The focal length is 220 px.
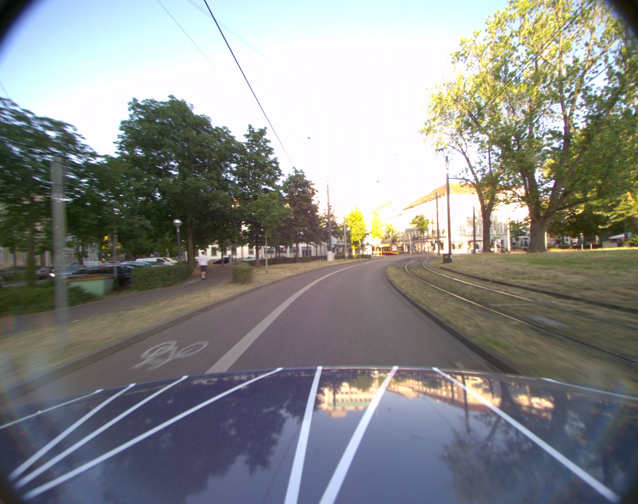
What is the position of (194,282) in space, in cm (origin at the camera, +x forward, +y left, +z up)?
(1380, 774, -174)

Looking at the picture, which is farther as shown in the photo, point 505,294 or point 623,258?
point 623,258

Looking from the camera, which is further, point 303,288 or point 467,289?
point 303,288

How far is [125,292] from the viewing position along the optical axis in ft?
35.9

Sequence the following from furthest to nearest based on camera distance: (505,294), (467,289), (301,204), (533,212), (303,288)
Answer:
1. (301,204)
2. (533,212)
3. (303,288)
4. (467,289)
5. (505,294)

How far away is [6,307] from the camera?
6888mm

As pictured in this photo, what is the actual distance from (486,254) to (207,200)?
27.8 meters

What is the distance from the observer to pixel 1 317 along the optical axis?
6.71 m

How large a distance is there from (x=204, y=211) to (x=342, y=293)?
12006mm

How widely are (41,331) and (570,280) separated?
15878 millimetres

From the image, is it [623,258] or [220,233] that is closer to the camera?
[623,258]

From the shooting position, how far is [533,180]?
19035mm

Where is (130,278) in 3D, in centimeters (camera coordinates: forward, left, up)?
(1038, 877, -112)

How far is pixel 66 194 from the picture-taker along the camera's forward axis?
31.7ft

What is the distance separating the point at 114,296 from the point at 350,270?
14.8m

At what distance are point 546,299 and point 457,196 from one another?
70155 millimetres

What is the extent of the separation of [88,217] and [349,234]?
129 feet

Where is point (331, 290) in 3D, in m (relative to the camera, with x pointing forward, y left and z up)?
(9.51, -0.49, -1.53)

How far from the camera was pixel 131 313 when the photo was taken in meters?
6.70

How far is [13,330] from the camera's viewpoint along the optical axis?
19.1 feet

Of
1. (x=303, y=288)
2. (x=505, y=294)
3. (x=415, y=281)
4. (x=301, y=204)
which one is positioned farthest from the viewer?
(x=301, y=204)

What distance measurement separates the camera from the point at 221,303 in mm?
6942

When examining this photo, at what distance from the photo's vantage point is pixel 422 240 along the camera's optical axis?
246 feet
